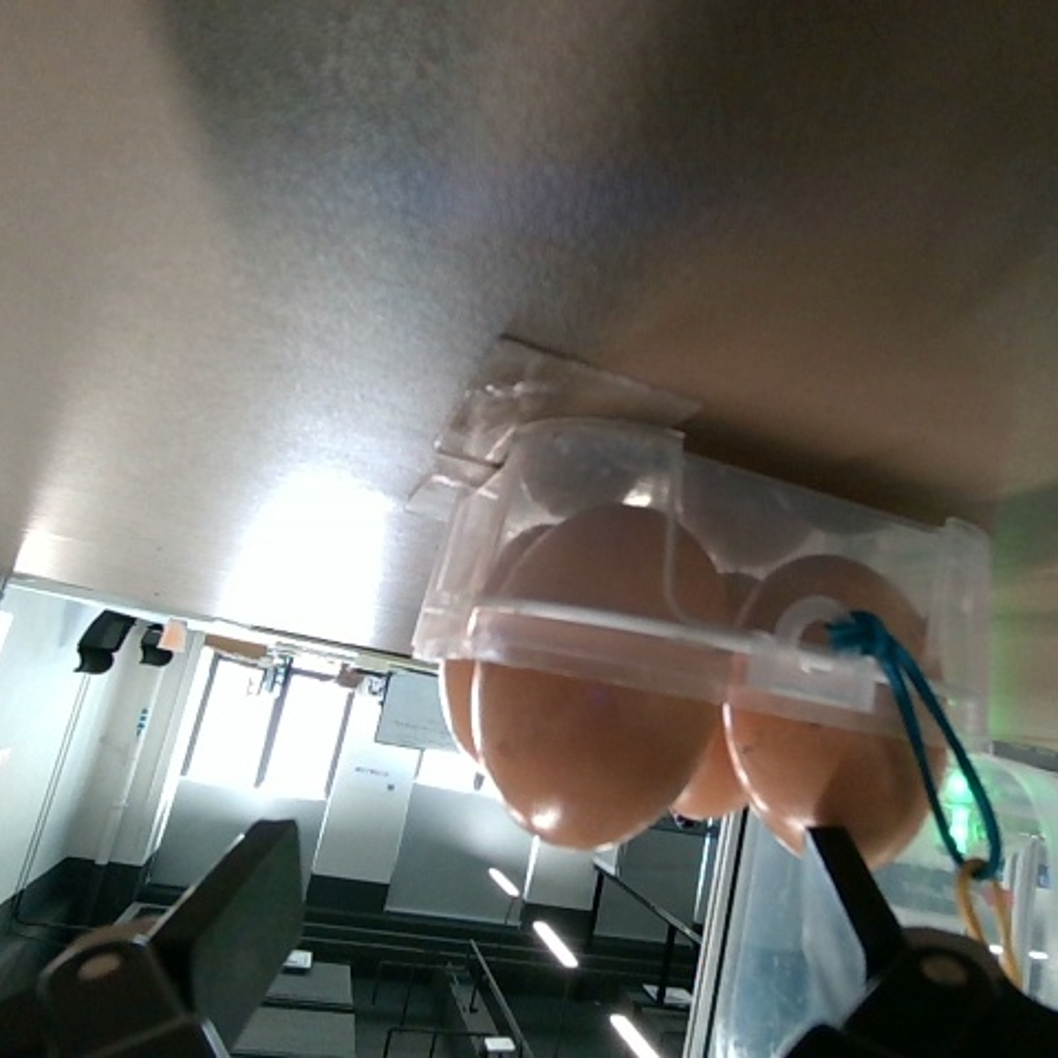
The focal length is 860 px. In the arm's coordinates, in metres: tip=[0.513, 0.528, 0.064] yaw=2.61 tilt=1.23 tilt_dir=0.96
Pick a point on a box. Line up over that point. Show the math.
Box: pixel (721, 664)
Where the gripper would land: (626, 502)
Gap right in the image ~ 0.020 m
Gap up in the image ~ 0.041 m, ignoring height (the point only appears below the landing spot because of the viewpoint)
Image right, in the arm's axes = (cos(yaw), sin(yaw)) = (cos(2.61), sin(2.61)) = (-0.862, 0.507)
Image up, in the arm's axes = (-sin(yaw), cos(yaw)) = (-0.507, -0.862)
Move = gap right * image right + gap up * image up = 0.020 * (-0.862, 0.507) + 0.041 * (-0.507, -0.862) = (-0.038, -0.025) m
Target = tip + move = (0.513, 0.528) + (-0.038, -0.025) = (0.475, 0.503) m
Distance to move = sqrt((-0.038)**2 + (-0.025)**2) = 0.045 m
Lined up before the move (within 0.02 m)? 0.045 >= 0.02, so no
